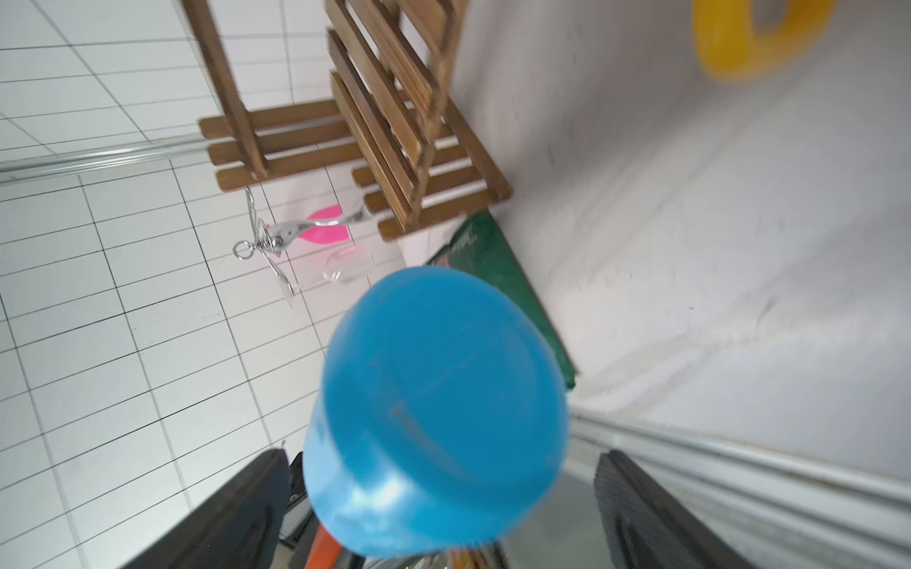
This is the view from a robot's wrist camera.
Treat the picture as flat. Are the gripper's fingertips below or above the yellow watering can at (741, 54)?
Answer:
below
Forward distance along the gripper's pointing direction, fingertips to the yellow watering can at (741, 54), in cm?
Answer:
8.2 cm
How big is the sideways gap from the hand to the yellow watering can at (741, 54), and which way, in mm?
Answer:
112 mm to the right
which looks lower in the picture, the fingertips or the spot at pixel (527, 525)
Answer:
the spot at pixel (527, 525)
